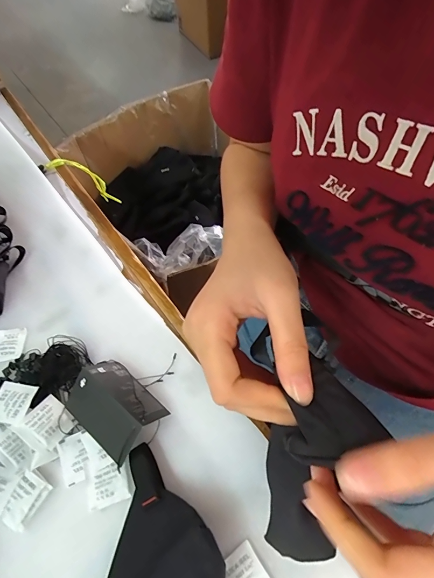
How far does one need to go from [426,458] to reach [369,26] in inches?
8.65

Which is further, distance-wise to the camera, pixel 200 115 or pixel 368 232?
pixel 200 115

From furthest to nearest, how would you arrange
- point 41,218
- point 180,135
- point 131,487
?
point 180,135
point 41,218
point 131,487

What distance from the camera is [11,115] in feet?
1.990

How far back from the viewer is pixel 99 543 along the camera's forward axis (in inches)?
11.31

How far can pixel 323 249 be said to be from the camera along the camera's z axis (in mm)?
257

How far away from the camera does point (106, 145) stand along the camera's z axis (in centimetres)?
93.3

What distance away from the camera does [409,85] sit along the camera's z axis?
0.181 m

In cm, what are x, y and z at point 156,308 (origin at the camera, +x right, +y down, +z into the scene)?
(-7.7, 2.4, 41.2)

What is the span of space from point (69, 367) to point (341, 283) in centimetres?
29.9

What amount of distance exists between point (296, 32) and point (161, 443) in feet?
1.171

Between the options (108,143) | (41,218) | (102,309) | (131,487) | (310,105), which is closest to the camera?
(310,105)

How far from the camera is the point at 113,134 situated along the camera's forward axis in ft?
3.062

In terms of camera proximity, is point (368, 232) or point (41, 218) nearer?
point (368, 232)

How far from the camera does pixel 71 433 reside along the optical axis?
0.330 metres

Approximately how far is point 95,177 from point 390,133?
1.861ft

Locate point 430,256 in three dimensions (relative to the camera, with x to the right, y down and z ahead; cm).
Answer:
(13.1, -2.0, 19.9)

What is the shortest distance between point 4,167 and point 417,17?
1.820ft

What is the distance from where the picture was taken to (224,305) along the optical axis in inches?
7.14

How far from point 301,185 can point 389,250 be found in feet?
0.253

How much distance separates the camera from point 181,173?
1.004 metres

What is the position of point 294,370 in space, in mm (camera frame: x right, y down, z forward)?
(41, 43, 171)
